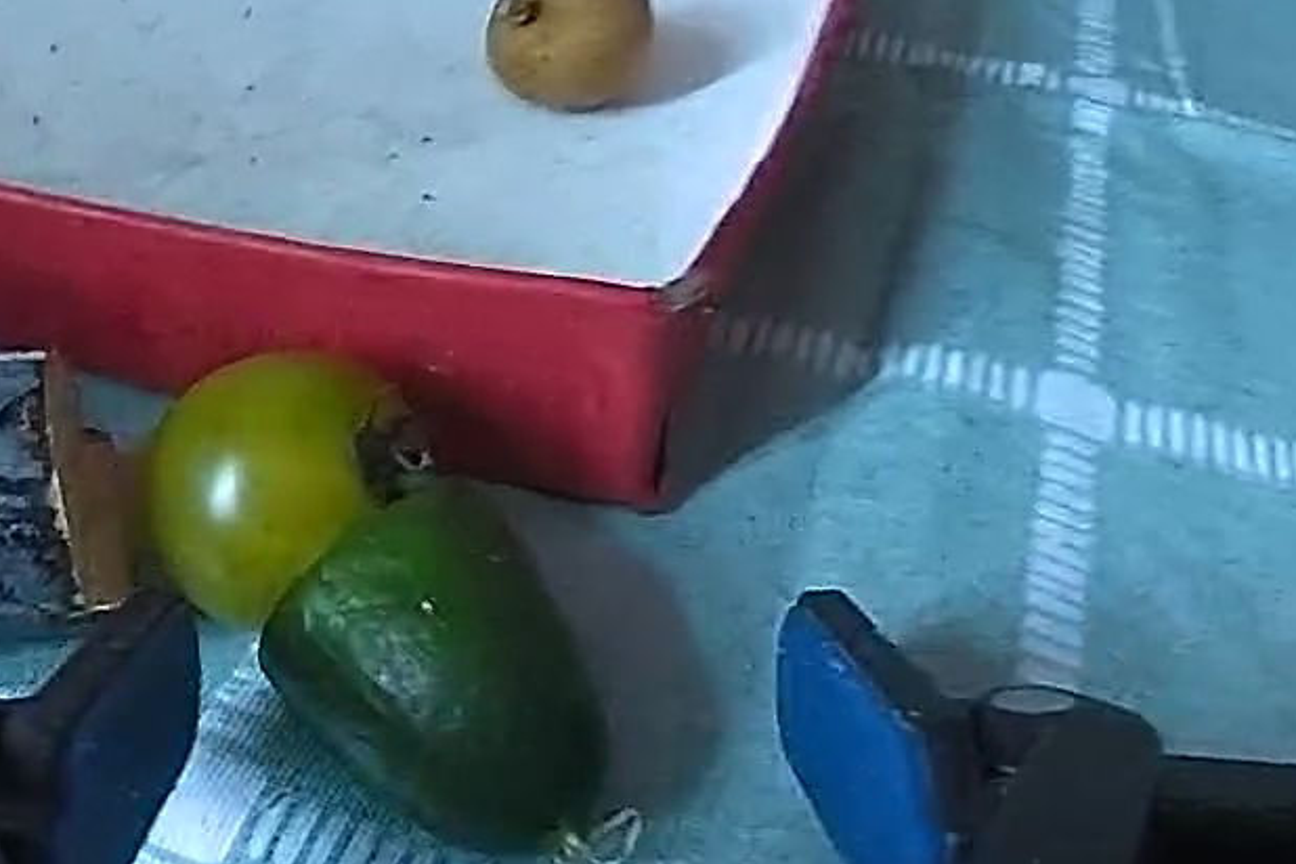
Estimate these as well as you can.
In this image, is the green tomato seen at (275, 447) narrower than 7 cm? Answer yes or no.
Yes
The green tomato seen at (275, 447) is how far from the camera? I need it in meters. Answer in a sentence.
The depth of the green tomato seen at (275, 447) is 0.171 m.
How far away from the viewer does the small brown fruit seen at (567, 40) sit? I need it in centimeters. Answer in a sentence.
In camera coordinates, the small brown fruit seen at (567, 40) has a depth of 27.4 cm.
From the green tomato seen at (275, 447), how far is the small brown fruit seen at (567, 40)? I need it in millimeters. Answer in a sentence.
Taking depth into account, the green tomato seen at (275, 447) and the small brown fruit seen at (567, 40) are 124 mm apart.
